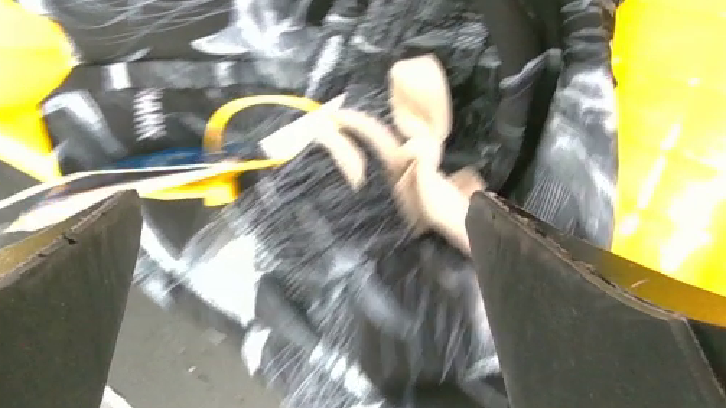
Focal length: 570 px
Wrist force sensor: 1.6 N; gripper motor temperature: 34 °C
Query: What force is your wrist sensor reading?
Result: My wrist force sensor is reading 1.6 N.
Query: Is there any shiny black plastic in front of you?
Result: Yes, there is crinkled, shiny black plastic between your gripper's jaws and beyond them.
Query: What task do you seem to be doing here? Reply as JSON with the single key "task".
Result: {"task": "reaching toward a pile of plastic-wrapped items, perhaps to pick something up"}
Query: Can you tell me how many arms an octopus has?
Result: An octopus has eight arms.
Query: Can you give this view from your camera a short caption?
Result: Gripper over crumpled black plastic and yellow items
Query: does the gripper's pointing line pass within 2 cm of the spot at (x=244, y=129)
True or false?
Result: false
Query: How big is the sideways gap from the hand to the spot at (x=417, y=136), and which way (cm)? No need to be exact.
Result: right 4
